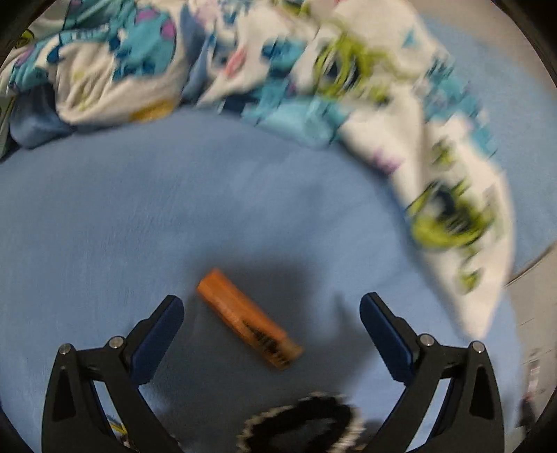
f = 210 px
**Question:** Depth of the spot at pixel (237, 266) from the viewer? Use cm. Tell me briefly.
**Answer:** From the lens, the spot at pixel (237, 266) is about 15.6 centimeters away.

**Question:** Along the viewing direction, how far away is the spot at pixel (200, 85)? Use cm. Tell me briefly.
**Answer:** In this image, the depth of the spot at pixel (200, 85) is roughly 25.4 centimeters.

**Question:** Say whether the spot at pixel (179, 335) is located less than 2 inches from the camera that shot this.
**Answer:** No

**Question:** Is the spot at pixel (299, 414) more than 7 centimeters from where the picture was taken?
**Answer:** Yes

